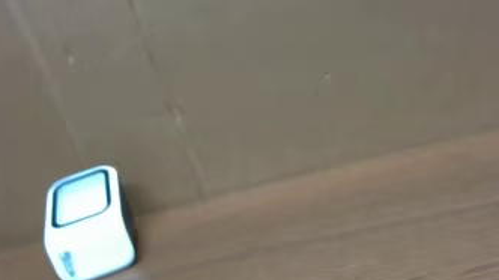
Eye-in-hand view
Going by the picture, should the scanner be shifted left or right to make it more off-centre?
left
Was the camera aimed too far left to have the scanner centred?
no
